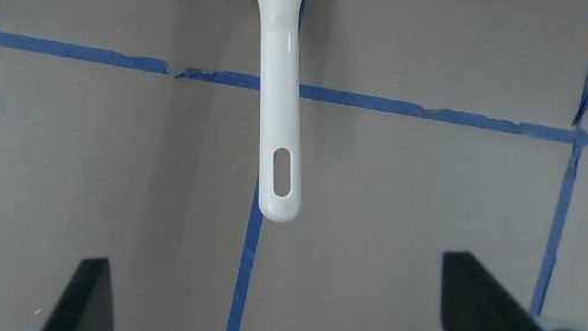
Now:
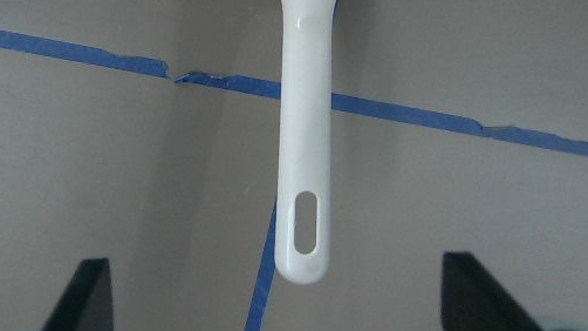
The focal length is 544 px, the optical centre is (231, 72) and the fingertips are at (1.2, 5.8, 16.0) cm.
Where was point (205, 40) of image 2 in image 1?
[198, 41]
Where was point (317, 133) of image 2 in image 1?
[289, 106]
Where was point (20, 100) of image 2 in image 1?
[46, 94]
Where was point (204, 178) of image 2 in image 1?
[198, 159]
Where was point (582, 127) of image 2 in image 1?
[504, 109]
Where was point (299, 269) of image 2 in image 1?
[278, 209]
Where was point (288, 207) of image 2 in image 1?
[268, 161]
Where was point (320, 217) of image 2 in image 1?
[293, 168]
